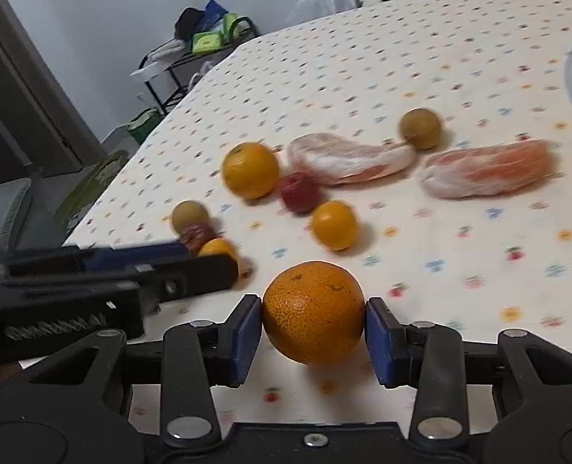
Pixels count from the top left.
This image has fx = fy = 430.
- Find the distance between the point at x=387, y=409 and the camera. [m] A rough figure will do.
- 0.15 metres
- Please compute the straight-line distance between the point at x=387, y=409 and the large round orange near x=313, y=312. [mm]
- 57 millimetres
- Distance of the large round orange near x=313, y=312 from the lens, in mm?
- 129 millimetres
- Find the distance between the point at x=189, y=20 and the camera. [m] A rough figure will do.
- 1.78 metres
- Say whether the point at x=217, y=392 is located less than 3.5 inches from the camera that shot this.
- no
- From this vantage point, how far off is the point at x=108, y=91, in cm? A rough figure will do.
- 249 centimetres
